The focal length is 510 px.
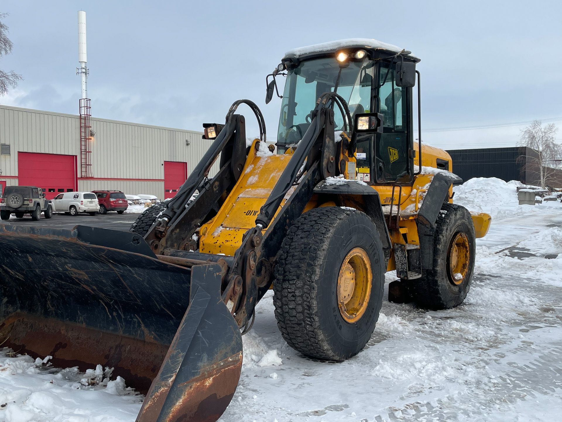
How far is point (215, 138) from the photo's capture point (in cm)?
516

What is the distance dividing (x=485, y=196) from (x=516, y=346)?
2957cm

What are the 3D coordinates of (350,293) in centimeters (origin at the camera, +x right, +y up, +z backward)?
(58, -69, -428)

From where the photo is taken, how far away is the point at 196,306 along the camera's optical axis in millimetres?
2975

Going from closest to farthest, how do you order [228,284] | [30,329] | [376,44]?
[228,284] < [30,329] < [376,44]

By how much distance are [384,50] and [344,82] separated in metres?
0.52

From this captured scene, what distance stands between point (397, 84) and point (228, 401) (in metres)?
3.35

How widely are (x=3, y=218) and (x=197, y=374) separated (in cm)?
2501

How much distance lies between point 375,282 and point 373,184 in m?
1.27

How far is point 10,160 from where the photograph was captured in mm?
31484

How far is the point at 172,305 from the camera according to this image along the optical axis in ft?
11.4

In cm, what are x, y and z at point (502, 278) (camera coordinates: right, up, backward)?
(348, -105, -803)

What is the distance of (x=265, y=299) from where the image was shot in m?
6.51

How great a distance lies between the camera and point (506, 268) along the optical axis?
8.90 m

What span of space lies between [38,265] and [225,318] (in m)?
1.84

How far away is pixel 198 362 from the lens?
9.29 ft

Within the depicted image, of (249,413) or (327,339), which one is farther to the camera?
(327,339)

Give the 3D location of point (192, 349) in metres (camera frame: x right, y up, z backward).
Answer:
(-0.49, -0.77, -2.84)

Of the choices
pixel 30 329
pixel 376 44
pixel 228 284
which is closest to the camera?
pixel 228 284

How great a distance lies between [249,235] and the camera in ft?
12.1

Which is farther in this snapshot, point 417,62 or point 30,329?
point 417,62

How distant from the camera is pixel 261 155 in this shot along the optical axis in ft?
17.5

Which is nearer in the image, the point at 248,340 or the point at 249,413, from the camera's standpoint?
the point at 249,413
